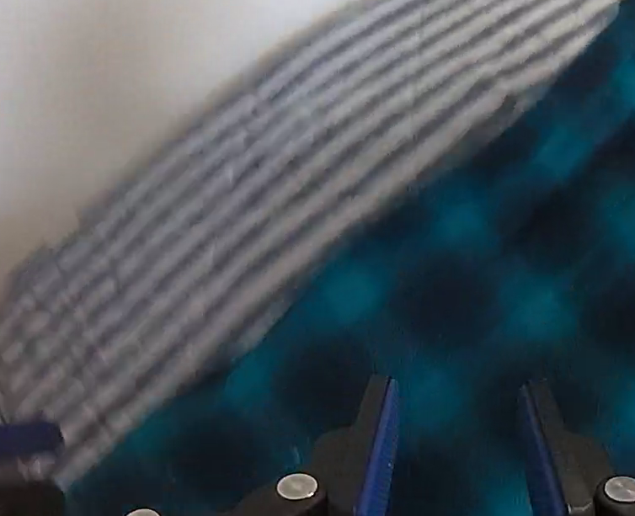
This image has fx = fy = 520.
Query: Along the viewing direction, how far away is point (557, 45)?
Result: Approximately 27.2 centimeters.
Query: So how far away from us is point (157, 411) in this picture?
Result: Maybe 23.8 centimeters.
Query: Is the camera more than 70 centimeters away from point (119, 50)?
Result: Nope
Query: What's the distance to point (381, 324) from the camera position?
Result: The depth is 20.8 centimeters.
